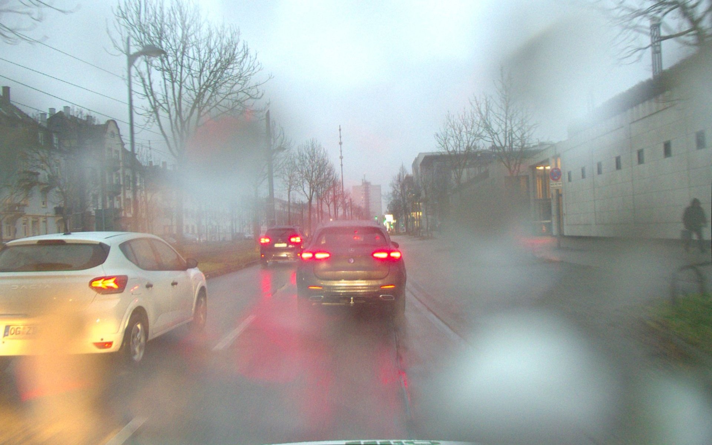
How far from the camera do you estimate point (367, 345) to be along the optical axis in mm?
9048

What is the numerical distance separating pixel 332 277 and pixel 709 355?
5262mm

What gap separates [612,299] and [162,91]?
15.0 meters

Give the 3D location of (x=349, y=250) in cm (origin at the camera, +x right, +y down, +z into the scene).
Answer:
(-19, 47, 933)

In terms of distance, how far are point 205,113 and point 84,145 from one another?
17.3m

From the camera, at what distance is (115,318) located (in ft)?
19.5

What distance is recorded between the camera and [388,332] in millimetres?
9153

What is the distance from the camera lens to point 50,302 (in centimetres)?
569

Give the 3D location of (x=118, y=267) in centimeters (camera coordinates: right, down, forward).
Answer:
(-258, 49, 632)

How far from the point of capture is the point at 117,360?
19.6ft

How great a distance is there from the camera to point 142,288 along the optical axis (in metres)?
6.74

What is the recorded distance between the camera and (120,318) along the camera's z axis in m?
6.00

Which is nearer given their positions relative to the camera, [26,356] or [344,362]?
[26,356]

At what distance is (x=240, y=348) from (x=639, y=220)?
74.8ft

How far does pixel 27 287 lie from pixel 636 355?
20.3 ft

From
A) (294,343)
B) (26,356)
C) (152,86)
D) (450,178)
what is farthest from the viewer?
(450,178)

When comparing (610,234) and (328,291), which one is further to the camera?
(610,234)

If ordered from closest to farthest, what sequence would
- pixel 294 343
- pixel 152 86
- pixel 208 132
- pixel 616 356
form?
pixel 616 356 → pixel 294 343 → pixel 152 86 → pixel 208 132

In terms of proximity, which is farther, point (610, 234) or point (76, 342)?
point (610, 234)

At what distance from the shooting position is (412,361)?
30.0 ft

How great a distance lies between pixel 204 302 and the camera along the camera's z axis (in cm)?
884

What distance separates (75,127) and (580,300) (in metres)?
32.1

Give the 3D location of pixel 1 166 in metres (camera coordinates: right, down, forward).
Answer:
(-37.20, -5.15, 61.77)
